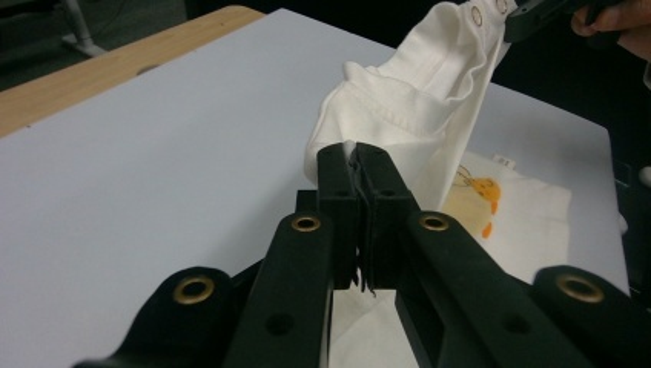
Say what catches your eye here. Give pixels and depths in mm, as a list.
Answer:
- white garment (415,100): 153 mm

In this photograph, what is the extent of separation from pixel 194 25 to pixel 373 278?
53.0cm

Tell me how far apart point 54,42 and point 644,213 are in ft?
7.338

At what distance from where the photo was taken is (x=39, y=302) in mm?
193

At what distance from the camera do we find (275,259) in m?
0.064

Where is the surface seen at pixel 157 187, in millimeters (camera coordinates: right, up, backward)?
(-129, -3, -256)

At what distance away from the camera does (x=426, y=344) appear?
69 millimetres

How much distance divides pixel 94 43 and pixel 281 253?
1.952m

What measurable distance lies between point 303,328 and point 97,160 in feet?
0.955

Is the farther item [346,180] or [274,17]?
[274,17]

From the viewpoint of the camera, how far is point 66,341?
18.2cm

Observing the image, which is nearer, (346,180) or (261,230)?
(346,180)

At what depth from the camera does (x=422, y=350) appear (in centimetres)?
6.9

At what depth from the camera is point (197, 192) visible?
25.7cm

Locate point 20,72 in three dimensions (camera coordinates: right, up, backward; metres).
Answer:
(-1.255, 0.459, -1.368)

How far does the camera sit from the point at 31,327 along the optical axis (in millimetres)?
184

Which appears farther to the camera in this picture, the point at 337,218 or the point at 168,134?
the point at 168,134

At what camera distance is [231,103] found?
1.137 ft
